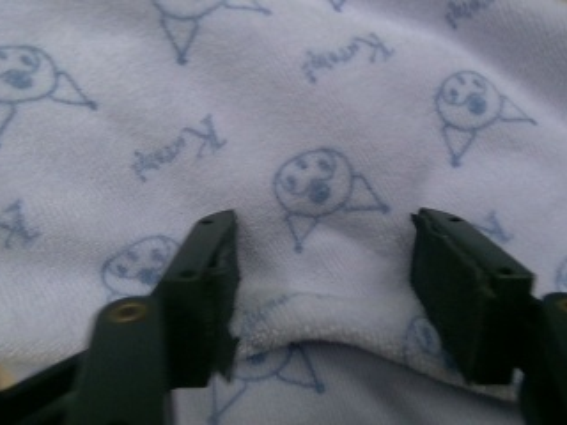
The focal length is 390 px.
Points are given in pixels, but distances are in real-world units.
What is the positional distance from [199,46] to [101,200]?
0.062 m

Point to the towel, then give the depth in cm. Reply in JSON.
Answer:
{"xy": [316, 133], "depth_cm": 12.6}

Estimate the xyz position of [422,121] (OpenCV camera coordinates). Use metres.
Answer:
(0.049, -0.032, 0.134)

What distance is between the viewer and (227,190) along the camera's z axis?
0.388 feet

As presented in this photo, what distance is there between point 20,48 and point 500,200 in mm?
168

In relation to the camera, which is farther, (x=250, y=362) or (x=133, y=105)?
(x=133, y=105)

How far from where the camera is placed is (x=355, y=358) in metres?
0.100

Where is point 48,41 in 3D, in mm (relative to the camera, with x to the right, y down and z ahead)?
(-81, -59, 133)

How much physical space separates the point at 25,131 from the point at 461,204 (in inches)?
5.54

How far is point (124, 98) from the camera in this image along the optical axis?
127mm

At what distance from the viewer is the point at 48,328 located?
0.312 feet

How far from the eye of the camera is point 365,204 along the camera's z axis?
0.118 meters

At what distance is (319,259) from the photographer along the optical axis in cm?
11.4

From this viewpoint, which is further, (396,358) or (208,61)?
(208,61)

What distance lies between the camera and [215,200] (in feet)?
0.388

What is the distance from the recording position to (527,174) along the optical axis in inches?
5.14

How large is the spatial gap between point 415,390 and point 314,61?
105 mm

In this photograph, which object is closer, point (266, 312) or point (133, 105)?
point (266, 312)
